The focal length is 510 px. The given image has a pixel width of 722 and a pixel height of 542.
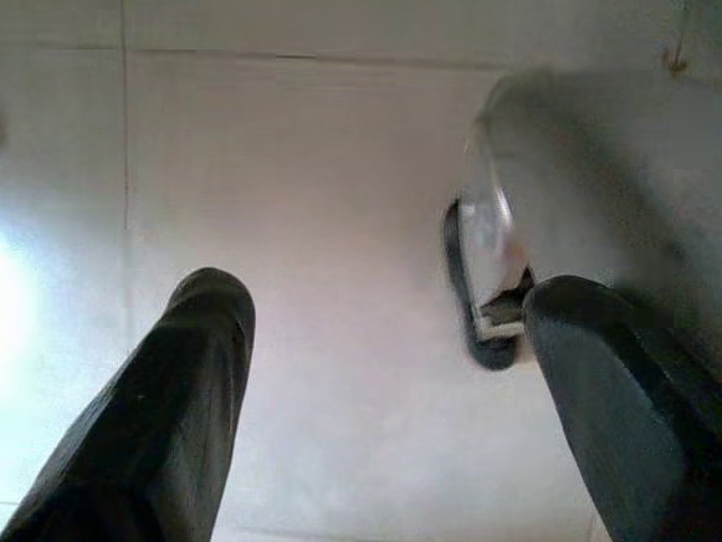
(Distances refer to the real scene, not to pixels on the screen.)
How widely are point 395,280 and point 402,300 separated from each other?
23 mm

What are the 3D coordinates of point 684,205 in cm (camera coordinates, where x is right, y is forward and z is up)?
(5.8, 9.1, 1.2)

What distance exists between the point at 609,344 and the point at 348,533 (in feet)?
1.970

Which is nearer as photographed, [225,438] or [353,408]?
[225,438]

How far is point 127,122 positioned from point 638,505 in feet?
1.794

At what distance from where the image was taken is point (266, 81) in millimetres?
490

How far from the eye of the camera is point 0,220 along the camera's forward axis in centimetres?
53.8

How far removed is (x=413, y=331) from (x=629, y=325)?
47.2 cm

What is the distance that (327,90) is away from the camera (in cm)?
48.9

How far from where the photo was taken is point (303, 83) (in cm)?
48.8

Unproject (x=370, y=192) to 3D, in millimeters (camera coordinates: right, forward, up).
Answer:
(10, 513, 80)

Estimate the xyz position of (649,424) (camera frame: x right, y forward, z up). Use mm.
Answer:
(37, 65, -20)

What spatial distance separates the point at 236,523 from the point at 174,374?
628 millimetres

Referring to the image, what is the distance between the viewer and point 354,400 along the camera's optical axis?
1.837ft

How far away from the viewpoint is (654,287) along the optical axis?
0.084 m

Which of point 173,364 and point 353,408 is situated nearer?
point 173,364

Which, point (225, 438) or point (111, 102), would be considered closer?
point (225, 438)

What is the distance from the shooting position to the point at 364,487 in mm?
579

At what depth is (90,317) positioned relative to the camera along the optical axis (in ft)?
1.823

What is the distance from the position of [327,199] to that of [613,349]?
459 millimetres

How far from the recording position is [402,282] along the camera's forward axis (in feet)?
1.746
